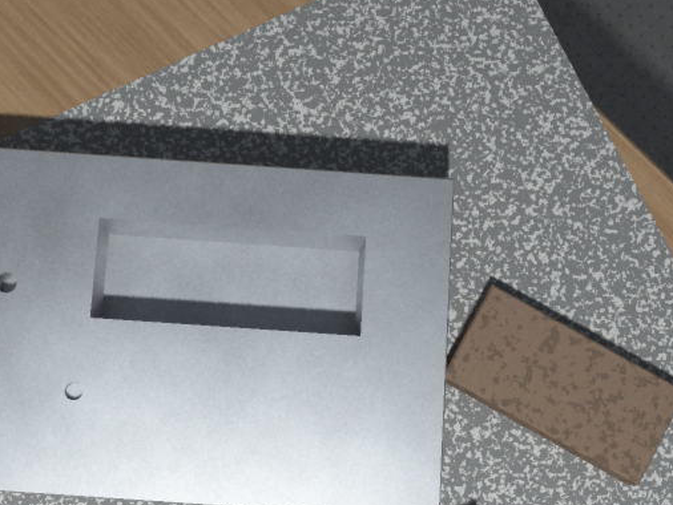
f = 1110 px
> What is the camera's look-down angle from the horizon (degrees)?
78
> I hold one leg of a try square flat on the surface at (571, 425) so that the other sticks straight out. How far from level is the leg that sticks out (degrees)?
90
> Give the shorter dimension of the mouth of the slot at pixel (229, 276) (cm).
3
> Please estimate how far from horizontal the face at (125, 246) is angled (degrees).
0
